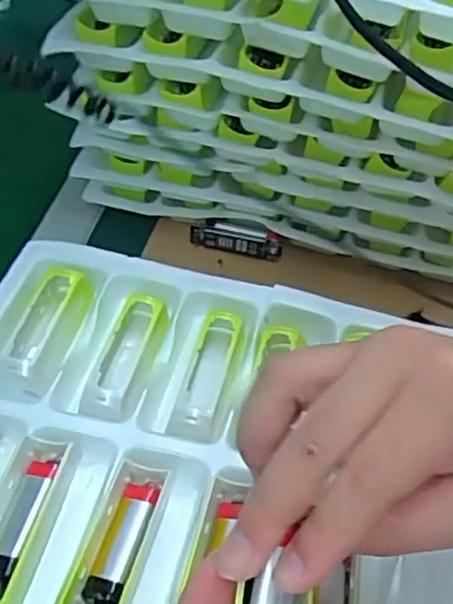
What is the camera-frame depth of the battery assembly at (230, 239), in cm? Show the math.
Opposite edges: (190, 227), (282, 247)
Physical size parallel to the image plane: about 6.9 cm
Size in pixels = sqrt((282 - 190)^2 + (247 - 227)^2) = 94 px
Focal length: about 640 px
Depth = focal length * physical size / size in pixels = 640 * 6.9 / 94 = 47.0 cm
